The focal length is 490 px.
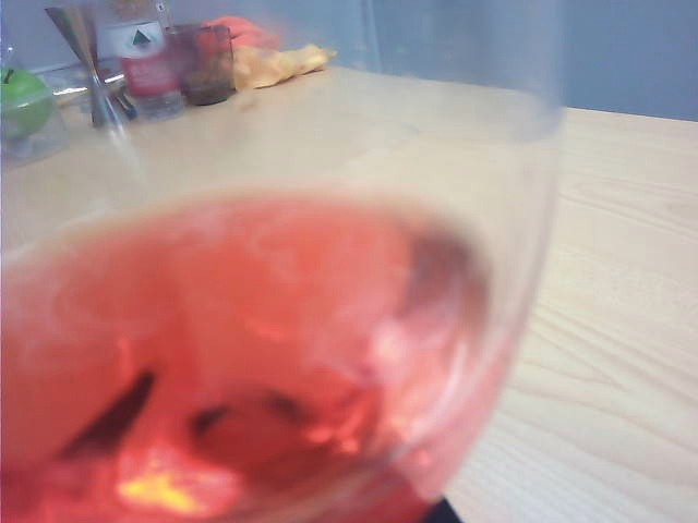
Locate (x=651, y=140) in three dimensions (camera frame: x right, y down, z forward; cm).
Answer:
(26.7, -10.8, 44.8)

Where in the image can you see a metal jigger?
(87,53)

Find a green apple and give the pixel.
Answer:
(22, 105)

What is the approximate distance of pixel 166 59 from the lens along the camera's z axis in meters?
0.682

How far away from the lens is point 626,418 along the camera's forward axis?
197mm

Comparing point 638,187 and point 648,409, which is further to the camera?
point 638,187

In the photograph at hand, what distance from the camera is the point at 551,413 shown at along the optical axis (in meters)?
0.204

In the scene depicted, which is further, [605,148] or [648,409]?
[605,148]

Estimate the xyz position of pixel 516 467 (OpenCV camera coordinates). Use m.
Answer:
(0.060, 0.077, 0.185)

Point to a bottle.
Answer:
[146,64]

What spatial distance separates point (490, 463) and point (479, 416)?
2.3 cm

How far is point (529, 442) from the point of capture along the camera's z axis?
7.61 inches

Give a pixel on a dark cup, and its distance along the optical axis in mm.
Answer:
(208, 64), 770 mm

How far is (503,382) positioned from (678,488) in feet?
0.238

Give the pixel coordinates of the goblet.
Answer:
(274, 327)

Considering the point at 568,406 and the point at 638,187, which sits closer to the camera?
the point at 568,406

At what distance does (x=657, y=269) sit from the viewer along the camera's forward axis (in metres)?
0.280

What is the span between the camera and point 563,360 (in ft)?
0.750

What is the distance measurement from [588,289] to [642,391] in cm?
7.5

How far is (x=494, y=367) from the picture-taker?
230 millimetres

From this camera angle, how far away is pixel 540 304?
26.6 cm

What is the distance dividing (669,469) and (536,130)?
41.1 centimetres
